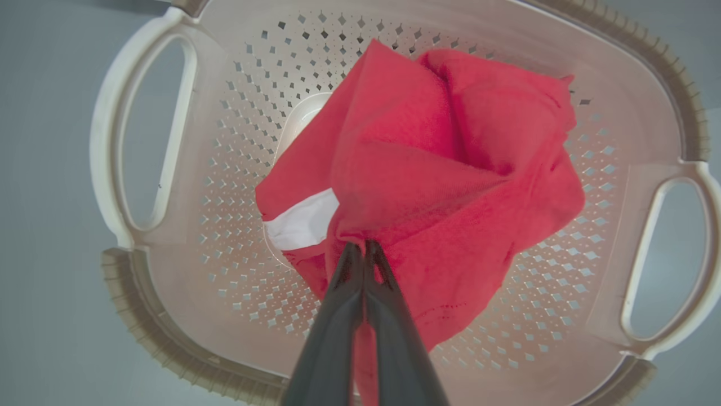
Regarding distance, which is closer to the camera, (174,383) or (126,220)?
(126,220)

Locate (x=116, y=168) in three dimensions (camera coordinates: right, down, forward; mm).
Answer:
(-102, -20, 110)

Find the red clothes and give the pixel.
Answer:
(450,169)

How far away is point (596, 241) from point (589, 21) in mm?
136

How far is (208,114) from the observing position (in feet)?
0.512

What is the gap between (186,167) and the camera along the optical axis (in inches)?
5.95

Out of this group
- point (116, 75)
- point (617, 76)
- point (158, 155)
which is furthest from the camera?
point (158, 155)

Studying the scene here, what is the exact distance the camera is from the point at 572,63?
15.1 centimetres

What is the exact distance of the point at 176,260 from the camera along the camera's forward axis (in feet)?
0.477

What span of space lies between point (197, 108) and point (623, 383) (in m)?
0.277

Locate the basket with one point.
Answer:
(648, 50)

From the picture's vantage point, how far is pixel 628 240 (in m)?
0.165

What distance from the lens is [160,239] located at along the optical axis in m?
0.141

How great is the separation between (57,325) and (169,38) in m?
0.268

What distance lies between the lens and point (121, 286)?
11.2cm

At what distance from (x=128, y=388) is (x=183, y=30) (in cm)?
30.5

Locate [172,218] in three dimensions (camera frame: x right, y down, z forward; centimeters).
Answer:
(-10.3, 0.1, 14.8)

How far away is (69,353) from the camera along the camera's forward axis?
8.88 inches

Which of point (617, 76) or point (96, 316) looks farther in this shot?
point (96, 316)
